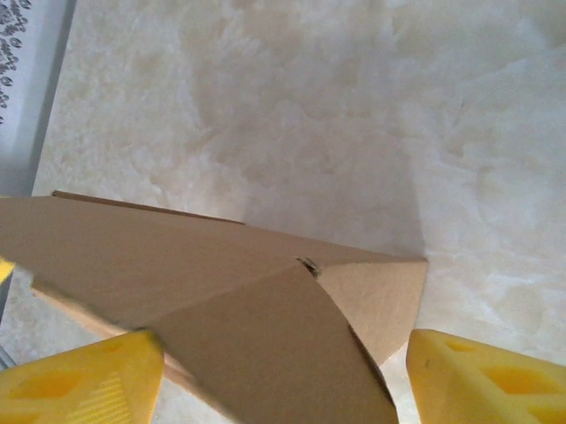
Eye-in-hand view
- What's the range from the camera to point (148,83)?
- 0.396 meters
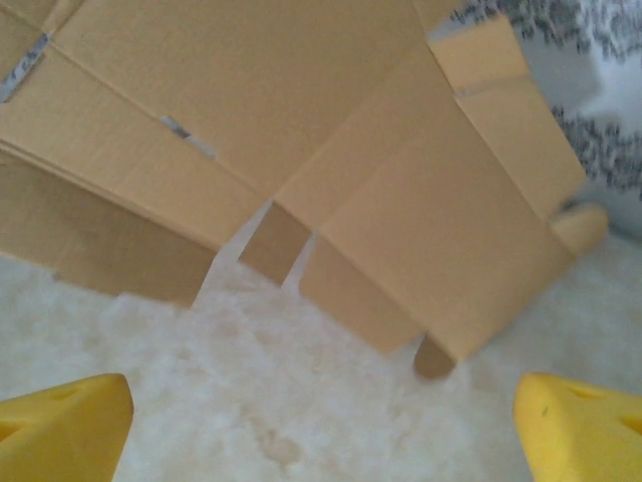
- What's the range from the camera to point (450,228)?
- 0.324 meters
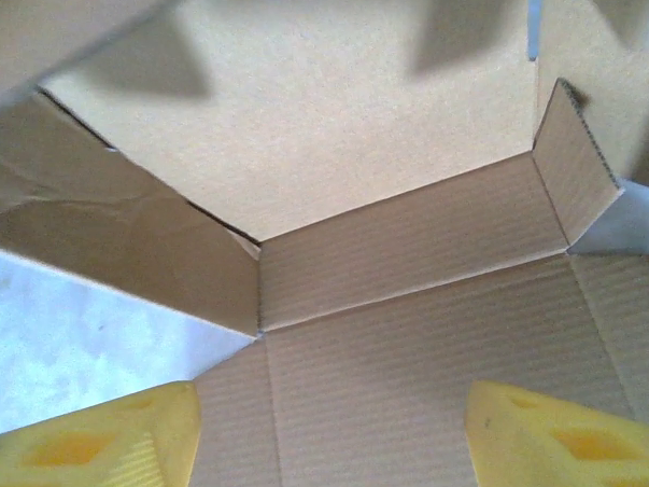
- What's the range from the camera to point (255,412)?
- 0.200 meters
